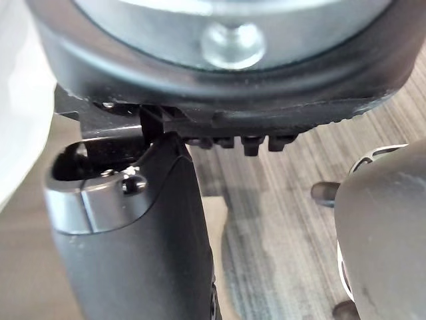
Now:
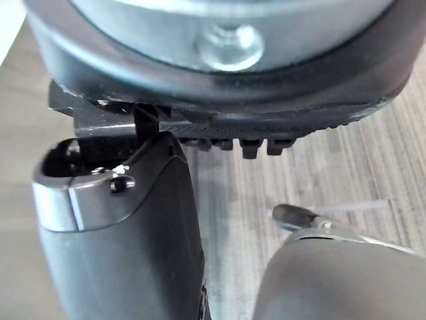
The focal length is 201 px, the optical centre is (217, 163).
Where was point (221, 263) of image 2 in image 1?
[268, 255]
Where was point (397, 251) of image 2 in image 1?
out of view
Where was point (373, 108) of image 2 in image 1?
on the gripper
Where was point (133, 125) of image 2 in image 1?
moved
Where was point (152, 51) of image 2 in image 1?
moved
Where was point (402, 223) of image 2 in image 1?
out of view
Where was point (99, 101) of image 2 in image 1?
moved
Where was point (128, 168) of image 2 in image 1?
moved
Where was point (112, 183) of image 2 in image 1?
moved
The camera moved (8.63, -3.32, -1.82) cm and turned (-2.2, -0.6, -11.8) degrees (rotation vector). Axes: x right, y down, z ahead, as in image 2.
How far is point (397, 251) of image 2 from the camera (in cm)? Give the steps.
Same point in image 1: out of view, so can't triangulate
Estimated depth ≈ 15.0 cm
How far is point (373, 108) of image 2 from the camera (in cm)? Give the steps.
Same point in image 1: it moves with the camera, so can't triangulate
Estimated depth ≈ 6.4 cm
